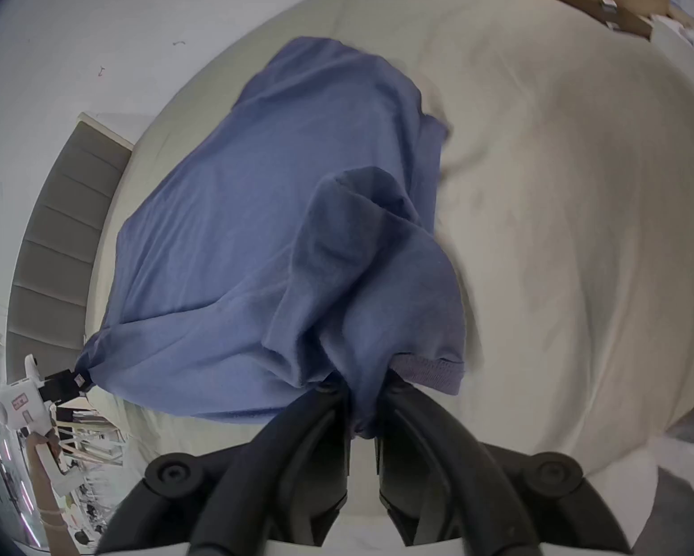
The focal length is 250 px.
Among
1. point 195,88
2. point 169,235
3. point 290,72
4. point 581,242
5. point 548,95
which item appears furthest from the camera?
point 195,88

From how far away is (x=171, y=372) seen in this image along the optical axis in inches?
9.39

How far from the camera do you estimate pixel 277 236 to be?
0.691ft

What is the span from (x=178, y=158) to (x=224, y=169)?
0.711ft

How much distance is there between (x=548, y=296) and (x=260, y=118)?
0.336 metres

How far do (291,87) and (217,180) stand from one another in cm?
14.6

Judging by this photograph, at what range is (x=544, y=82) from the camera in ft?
0.443

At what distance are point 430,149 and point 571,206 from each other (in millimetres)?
109

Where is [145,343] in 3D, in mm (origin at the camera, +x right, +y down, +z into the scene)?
(-279, 93, 273)

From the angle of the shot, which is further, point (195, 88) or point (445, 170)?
point (195, 88)

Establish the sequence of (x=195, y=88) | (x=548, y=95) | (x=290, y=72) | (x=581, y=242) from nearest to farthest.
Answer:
(x=581, y=242)
(x=548, y=95)
(x=290, y=72)
(x=195, y=88)

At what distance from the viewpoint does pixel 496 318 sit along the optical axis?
0.125m

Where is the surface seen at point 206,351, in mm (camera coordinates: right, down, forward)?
(-140, 74, 222)

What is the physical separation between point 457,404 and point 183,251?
0.334 metres

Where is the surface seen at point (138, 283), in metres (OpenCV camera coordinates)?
(-0.335, 0.012, 0.319)

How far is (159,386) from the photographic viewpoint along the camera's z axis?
241 millimetres

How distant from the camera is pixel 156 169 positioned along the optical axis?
1.443 feet

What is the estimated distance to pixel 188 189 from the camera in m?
0.310

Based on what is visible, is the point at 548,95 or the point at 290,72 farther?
the point at 290,72

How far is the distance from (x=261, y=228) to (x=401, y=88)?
0.186 metres

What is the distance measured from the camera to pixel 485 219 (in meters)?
0.140

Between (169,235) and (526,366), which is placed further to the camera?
(169,235)

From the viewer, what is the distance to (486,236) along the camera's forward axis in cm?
13.8
